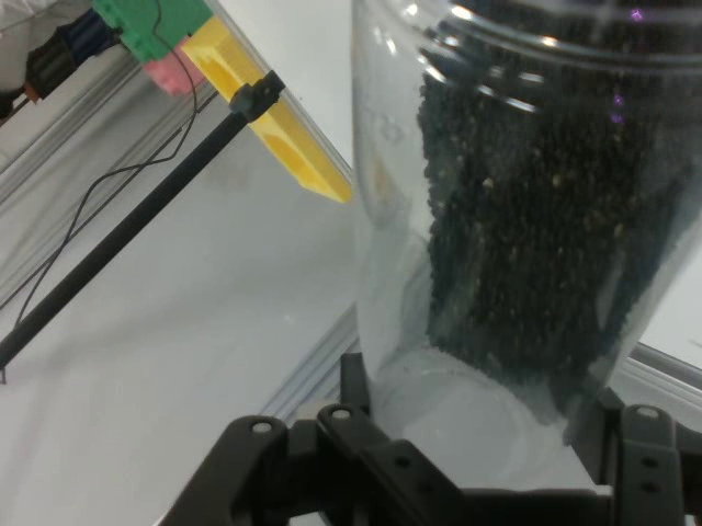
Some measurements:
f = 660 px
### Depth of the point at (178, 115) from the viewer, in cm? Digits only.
228.6

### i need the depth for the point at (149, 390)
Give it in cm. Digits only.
122.7

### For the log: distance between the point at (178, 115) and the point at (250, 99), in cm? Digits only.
167.9

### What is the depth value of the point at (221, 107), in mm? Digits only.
2061

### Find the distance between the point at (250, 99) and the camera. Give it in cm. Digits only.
71.3

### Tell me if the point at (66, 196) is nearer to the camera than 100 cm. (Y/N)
N.

